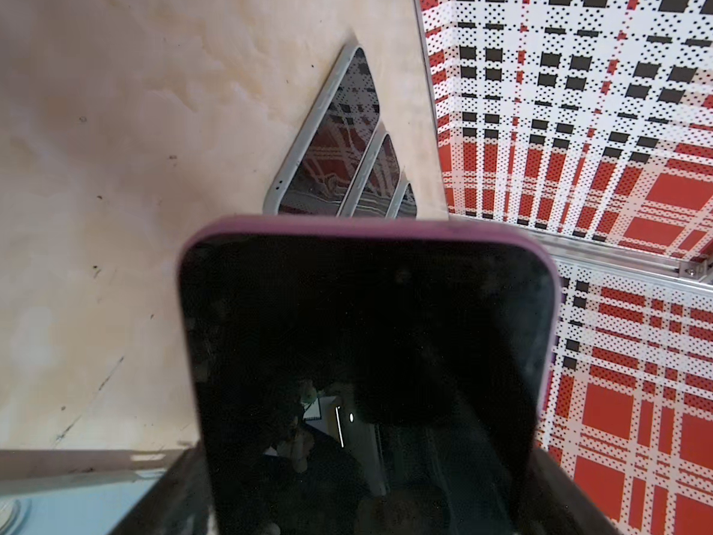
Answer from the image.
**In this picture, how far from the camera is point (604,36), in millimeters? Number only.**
420

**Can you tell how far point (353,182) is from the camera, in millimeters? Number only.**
335

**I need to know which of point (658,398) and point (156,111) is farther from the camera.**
point (658,398)

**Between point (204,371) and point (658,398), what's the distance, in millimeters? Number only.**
820

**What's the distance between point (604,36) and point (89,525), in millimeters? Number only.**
567

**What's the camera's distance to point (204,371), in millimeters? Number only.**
86

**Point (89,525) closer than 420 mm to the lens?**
yep

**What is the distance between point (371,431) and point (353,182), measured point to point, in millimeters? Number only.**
267

